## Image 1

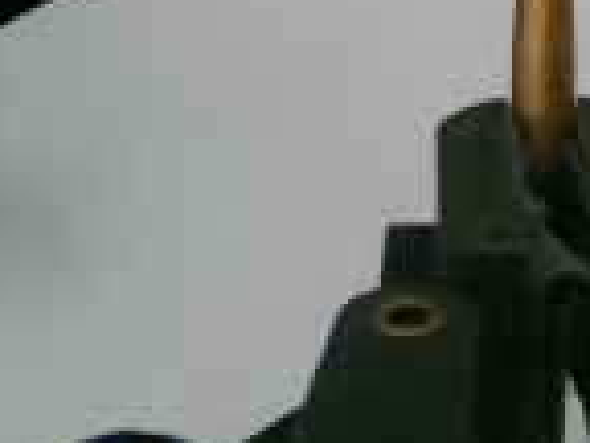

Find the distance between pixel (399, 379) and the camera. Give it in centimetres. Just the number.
6.7
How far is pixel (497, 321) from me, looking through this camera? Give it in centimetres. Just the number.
7.9
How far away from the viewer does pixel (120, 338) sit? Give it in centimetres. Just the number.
34.6
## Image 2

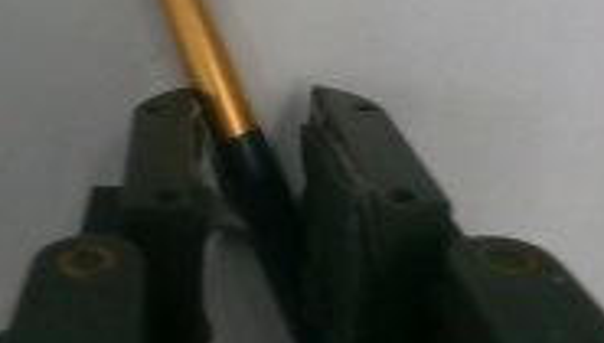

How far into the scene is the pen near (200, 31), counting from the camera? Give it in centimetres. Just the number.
10.1
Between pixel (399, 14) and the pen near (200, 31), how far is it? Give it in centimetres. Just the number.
3.2
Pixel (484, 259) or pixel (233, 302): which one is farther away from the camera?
pixel (233, 302)
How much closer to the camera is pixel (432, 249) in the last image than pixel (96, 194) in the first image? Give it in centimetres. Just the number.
33.6
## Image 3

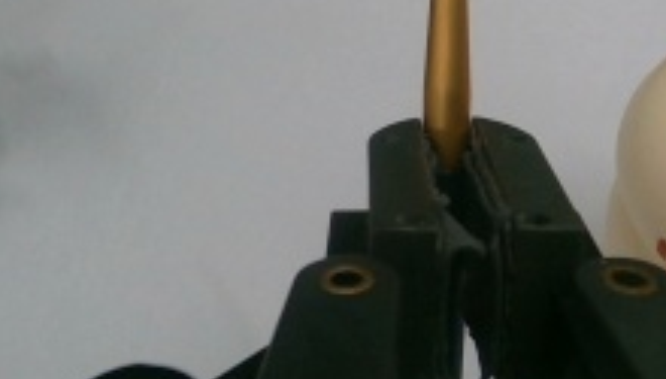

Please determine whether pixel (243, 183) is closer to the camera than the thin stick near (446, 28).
no
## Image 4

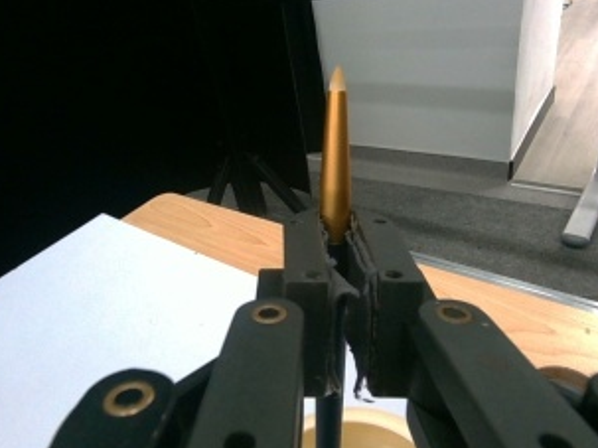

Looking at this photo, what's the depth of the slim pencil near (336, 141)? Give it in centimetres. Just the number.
11.0
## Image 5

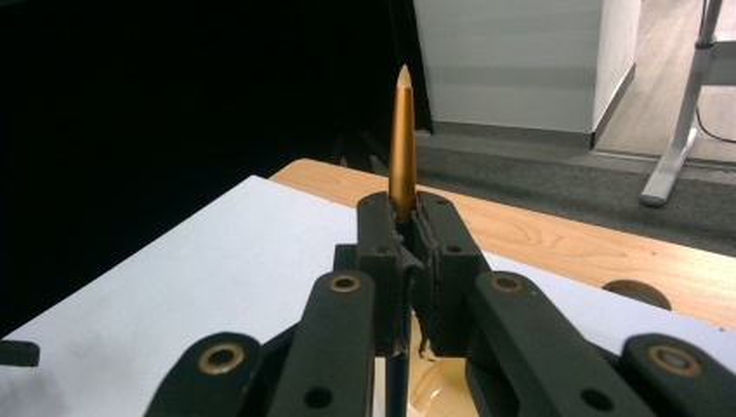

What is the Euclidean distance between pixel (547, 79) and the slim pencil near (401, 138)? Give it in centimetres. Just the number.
162.8
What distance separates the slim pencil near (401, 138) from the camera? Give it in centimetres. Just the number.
11.0
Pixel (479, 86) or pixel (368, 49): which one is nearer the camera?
pixel (368, 49)
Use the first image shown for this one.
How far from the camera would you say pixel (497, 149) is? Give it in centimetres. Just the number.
9.7
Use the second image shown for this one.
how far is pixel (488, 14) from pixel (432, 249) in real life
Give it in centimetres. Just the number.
5.3
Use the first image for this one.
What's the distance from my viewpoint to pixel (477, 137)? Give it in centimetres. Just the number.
10.2
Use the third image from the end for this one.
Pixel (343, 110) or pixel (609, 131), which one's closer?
pixel (609, 131)
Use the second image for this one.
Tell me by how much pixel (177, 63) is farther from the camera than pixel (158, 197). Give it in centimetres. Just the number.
3.4
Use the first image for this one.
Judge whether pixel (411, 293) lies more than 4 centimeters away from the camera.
yes
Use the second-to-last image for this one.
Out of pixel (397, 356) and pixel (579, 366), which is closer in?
pixel (397, 356)
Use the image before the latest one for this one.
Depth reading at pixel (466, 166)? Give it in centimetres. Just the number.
163.9
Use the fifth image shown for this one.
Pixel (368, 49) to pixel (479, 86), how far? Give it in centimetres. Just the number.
62.0
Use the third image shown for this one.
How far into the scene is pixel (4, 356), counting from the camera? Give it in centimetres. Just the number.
28.5
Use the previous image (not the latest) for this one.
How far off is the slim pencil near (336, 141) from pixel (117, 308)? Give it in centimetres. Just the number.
36.4
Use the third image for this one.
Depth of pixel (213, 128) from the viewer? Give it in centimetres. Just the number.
34.8
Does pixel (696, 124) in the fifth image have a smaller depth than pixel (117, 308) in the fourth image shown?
no
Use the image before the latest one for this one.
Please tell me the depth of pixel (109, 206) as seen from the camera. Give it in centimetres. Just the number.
111.9
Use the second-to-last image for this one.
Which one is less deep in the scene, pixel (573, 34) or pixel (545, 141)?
pixel (545, 141)
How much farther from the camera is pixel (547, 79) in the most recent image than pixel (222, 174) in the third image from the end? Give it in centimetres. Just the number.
116.4
